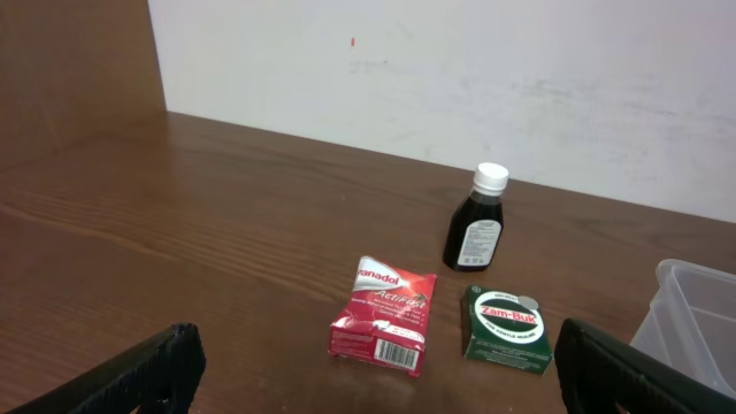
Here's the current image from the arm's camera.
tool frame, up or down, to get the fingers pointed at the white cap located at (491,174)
down
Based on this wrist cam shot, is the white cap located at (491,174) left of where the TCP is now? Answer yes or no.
no
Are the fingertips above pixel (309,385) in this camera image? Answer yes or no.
yes
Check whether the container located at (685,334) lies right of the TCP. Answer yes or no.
yes
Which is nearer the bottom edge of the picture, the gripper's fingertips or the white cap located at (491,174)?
the gripper's fingertips
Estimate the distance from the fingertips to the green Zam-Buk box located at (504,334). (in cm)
23 cm
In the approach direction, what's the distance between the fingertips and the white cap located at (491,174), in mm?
244 mm
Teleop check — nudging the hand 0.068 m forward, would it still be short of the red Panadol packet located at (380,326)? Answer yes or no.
yes
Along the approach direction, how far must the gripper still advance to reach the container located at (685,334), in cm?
8 cm
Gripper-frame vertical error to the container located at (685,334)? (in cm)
down 8 cm
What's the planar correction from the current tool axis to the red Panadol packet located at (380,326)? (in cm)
right 1 cm / down 12 cm
